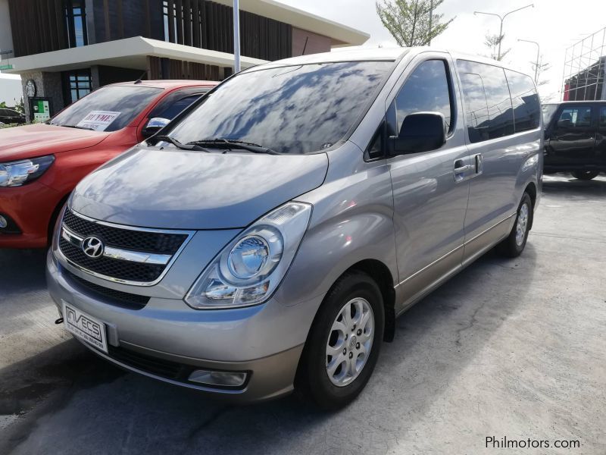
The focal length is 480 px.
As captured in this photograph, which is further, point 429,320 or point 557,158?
point 557,158

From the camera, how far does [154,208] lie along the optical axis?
2.12 meters

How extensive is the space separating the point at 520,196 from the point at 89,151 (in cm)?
392

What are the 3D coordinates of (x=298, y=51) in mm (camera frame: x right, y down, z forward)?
(-231, -9710, 26656)

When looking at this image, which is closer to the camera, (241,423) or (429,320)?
(241,423)

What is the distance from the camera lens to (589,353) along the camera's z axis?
304 cm

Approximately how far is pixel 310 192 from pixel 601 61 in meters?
28.0

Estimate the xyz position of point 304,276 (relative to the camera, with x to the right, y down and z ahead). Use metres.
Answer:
(0.00, 0.20, 1.96)

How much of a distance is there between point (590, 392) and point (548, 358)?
376 millimetres

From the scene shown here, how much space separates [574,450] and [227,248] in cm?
180

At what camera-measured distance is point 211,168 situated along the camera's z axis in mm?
2381

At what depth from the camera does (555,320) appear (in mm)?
3523

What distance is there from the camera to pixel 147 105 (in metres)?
4.78

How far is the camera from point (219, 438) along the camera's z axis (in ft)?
7.31

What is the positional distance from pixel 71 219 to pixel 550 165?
9560mm

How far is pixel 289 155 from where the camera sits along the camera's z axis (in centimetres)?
241

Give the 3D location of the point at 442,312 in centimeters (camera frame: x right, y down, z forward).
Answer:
(106, 64, 364)

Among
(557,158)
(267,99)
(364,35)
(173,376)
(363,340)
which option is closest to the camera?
(173,376)

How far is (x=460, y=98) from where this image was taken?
3352mm

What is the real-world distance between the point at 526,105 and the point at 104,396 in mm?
4408

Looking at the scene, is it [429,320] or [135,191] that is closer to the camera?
[135,191]

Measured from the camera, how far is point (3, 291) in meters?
3.96

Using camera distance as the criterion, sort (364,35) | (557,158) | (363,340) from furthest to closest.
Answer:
1. (364,35)
2. (557,158)
3. (363,340)
